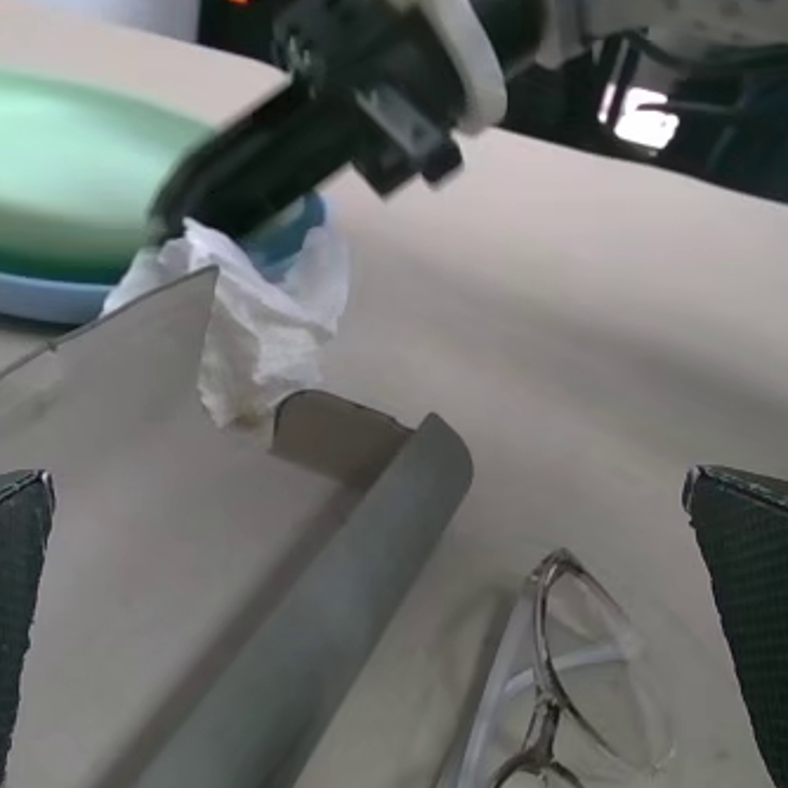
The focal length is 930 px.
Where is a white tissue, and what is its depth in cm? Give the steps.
Location: (255, 369)
Edge pixels: (184, 236), (319, 371)
Span in pixels = sqrt((319 - 184)^2 + (371 - 236)^2) = 191 px
True span ≈ 5.7 cm
Depth = focal length * true span / span in pixels = 930 * 5.7 / 191 = 27.8 cm
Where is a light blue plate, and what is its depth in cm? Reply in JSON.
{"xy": [46, 300], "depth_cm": 31.6}
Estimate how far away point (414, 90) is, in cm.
26.9
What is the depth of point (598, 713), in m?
0.210
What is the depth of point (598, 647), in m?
0.227
